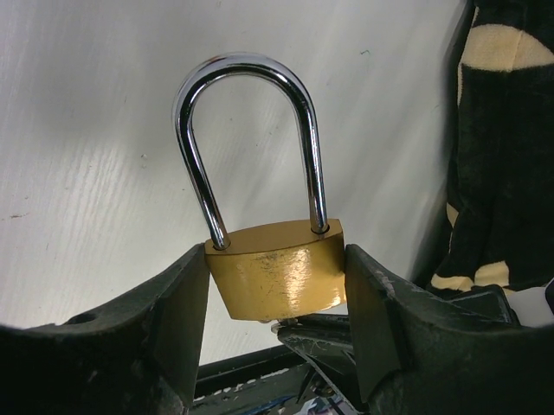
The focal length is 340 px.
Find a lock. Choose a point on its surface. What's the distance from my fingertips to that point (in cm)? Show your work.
Where the fingertips would meet: pixel (276, 250), depth ≈ 14.9 cm
Lock: pixel (275, 271), depth ≈ 13.3 cm
Forward = object depth - fingertip depth = 13.3 - 14.9 = -1.6 cm
Right of the fingertips ≈ 0.0 cm
Down from the fingertips ≈ 0.6 cm
Total distance = sqrt(forward^2 + right^2 + down^2) = sqrt((-1.6)^2 + 0.0^2 + 0.6^2) = 1.7 cm
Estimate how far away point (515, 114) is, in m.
0.30
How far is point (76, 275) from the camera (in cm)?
19.8
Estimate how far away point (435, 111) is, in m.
0.35
